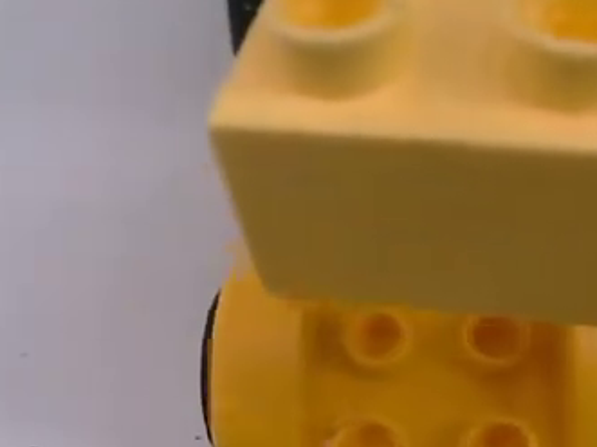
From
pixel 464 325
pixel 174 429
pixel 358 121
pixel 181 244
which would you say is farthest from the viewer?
pixel 181 244

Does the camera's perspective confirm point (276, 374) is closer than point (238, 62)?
No

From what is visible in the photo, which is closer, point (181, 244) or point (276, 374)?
point (276, 374)

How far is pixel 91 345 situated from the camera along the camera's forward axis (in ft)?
0.428

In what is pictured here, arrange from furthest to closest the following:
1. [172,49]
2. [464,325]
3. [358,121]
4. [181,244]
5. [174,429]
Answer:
1. [172,49]
2. [181,244]
3. [174,429]
4. [464,325]
5. [358,121]

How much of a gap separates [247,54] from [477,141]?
0.057 ft

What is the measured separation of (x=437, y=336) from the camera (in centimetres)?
8.5

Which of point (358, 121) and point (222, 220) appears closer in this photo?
point (358, 121)

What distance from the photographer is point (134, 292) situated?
0.136m

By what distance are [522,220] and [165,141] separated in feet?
0.404

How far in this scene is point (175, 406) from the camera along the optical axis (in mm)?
120

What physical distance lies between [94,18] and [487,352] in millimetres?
149

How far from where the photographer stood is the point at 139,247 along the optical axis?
14.3 cm

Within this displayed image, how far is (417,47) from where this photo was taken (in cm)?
5.0

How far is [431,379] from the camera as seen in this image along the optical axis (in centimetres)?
8.3

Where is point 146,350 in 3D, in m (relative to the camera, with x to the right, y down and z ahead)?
(-0.026, 0.022, 0.128)

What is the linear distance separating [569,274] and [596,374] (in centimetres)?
3.2

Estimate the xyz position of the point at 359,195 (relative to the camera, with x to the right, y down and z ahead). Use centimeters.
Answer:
(0.4, -0.2, 5.0)

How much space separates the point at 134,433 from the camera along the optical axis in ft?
0.386

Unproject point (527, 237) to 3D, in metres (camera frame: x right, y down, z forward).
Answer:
(0.016, 0.001, 0.048)

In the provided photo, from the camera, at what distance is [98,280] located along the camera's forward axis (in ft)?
0.457

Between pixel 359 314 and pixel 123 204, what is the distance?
0.079 meters

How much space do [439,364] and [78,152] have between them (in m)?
0.106
